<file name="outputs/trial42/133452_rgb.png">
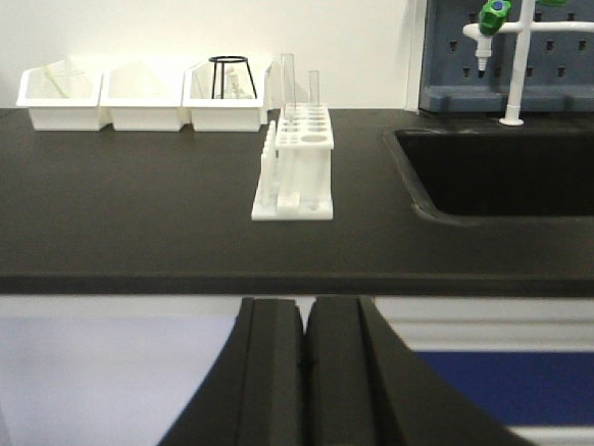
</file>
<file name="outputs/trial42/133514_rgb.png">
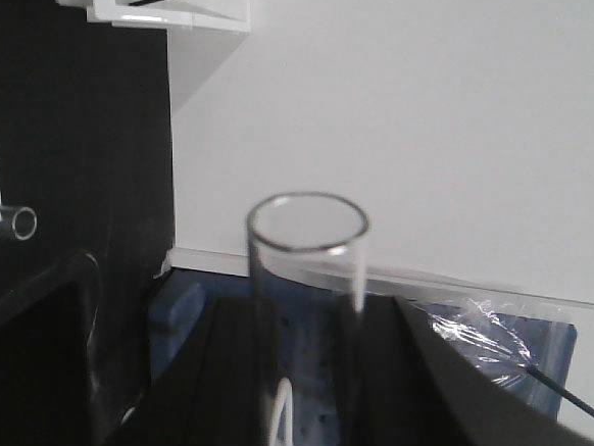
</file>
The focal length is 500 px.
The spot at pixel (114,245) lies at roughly 23.2 inches from the camera.
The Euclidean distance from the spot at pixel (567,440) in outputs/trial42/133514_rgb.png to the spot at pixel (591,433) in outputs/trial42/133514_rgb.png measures 31.3 inches.
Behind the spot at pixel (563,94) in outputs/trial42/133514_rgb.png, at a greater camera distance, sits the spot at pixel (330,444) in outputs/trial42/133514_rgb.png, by 5.1 inches.
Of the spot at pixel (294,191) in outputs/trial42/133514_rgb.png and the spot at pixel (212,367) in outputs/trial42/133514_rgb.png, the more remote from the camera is the spot at pixel (294,191) in outputs/trial42/133514_rgb.png.
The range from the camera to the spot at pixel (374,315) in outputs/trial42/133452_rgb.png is 4.5 inches.
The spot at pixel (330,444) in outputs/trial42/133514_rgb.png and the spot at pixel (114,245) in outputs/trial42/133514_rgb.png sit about 15.6 inches from each other.
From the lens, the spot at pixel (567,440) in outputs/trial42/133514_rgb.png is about 2.6 inches away.
